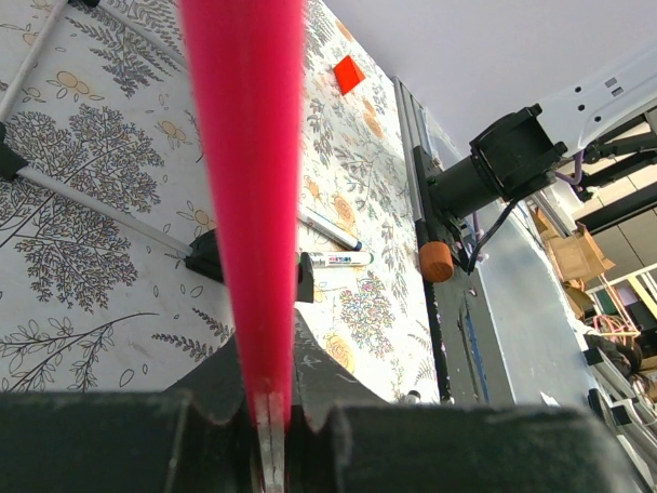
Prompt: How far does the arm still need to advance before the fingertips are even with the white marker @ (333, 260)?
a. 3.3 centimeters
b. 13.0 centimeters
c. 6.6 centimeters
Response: b

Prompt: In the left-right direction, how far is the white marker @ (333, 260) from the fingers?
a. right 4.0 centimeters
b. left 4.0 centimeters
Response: a

